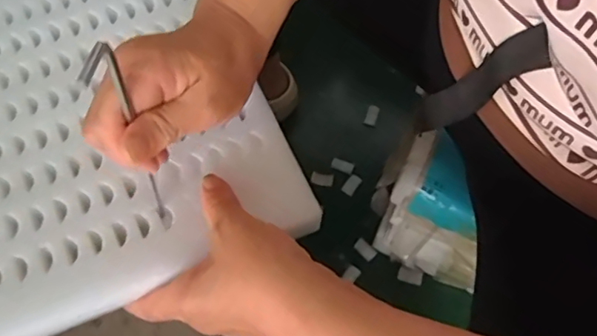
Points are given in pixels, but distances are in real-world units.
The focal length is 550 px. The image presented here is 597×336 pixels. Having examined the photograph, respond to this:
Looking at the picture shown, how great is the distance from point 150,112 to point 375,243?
44.8cm

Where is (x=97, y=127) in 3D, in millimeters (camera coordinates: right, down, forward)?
(-106, -21, 290)

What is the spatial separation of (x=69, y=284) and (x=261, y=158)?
14.5 centimetres

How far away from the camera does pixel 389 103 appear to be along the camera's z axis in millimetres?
802

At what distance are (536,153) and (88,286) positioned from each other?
27.7 centimetres

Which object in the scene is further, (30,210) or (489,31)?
(30,210)

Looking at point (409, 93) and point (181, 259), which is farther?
point (409, 93)

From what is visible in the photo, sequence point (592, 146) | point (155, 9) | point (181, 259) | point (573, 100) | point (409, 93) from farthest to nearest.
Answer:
1. point (409, 93)
2. point (155, 9)
3. point (181, 259)
4. point (592, 146)
5. point (573, 100)

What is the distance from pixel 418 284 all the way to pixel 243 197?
1.268ft

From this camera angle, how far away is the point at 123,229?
35.0cm

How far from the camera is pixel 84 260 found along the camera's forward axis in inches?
13.28

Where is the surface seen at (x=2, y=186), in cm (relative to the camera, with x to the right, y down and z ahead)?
(-19.3, 1.2, 35.6)

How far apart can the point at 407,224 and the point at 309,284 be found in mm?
280

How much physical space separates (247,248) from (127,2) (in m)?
0.248

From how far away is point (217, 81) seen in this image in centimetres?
30.1

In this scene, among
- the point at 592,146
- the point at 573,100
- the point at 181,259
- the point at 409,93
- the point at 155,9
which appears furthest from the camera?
the point at 409,93

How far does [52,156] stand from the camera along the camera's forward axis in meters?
0.371

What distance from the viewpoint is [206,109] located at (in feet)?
0.978

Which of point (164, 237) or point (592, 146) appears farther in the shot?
point (164, 237)

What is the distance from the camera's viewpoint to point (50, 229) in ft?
1.131

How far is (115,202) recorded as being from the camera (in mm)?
357

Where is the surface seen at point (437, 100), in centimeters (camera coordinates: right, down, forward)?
(9.3, -4.5, 37.1)

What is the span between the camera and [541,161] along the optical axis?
325 millimetres
